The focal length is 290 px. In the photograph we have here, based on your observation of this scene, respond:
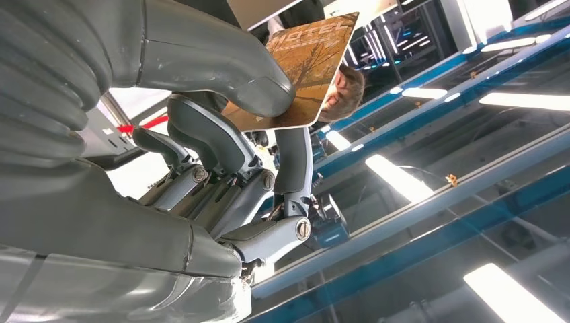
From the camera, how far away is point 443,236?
2.37m

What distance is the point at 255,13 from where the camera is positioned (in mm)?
339

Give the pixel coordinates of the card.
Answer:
(310, 67)

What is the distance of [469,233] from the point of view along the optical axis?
7.770 feet

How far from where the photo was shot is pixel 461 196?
2.48 metres

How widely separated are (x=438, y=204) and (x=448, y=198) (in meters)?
0.09

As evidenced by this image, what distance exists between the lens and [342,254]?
2.59 m

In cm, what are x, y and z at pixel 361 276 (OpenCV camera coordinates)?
(65.1, 94.1, 243.4)

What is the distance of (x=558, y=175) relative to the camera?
2.24 meters

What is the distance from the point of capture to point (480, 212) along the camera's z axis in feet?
7.63

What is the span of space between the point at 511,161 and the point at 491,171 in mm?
174

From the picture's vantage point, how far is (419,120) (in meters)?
4.47

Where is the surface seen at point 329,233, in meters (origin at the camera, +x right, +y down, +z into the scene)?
(0.379, 0.564, 2.407)
